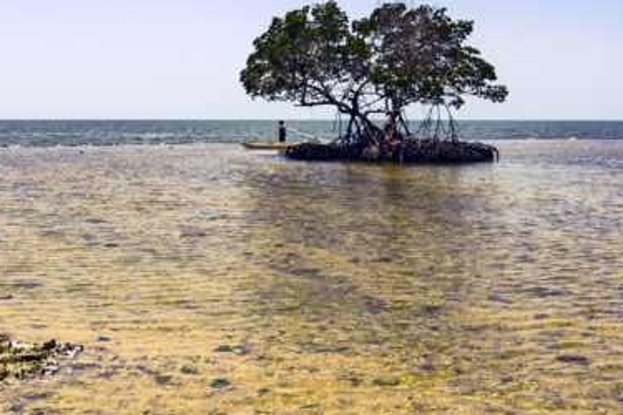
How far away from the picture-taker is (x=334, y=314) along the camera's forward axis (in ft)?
33.6

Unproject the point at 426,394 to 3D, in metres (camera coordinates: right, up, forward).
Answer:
(1.17, -1.88, 7.15)

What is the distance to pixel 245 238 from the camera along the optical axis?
17050mm

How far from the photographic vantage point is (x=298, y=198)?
26147 mm

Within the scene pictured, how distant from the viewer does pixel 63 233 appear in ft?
58.1

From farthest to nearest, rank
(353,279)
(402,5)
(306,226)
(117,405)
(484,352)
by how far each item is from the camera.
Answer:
(402,5), (306,226), (353,279), (484,352), (117,405)

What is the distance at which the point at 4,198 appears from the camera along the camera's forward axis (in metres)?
25.9

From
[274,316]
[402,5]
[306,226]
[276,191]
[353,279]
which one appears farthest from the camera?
[402,5]

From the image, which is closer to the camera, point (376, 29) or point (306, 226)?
point (306, 226)

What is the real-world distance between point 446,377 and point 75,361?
424 cm

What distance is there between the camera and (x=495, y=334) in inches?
358

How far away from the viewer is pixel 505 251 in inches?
593

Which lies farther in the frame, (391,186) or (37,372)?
(391,186)

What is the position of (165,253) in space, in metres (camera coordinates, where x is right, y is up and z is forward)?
(-3.14, -0.95, 14.93)

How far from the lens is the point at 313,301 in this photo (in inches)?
435

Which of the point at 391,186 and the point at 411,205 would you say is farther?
the point at 391,186

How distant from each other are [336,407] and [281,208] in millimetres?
16398

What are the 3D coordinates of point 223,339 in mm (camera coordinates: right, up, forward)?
(-1125, -1667, 9007)

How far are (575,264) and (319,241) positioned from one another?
5951 millimetres

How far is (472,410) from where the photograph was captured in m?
6.70

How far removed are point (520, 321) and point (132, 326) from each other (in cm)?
537

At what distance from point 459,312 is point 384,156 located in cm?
4002

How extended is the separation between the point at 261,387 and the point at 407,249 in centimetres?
870
